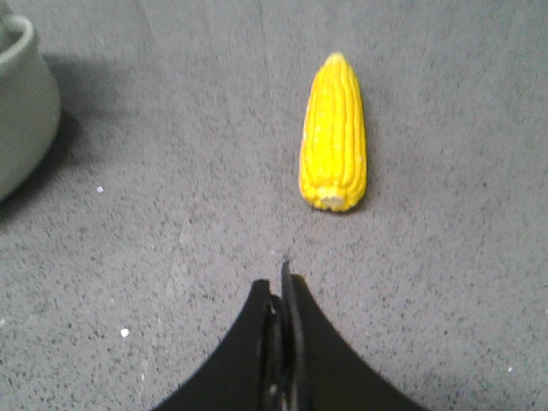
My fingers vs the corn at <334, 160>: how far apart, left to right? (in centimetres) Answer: 4.2 cm right
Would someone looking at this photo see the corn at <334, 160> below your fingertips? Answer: no
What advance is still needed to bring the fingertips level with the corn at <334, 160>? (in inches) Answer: 7.9 in
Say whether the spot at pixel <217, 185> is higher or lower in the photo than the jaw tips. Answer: higher
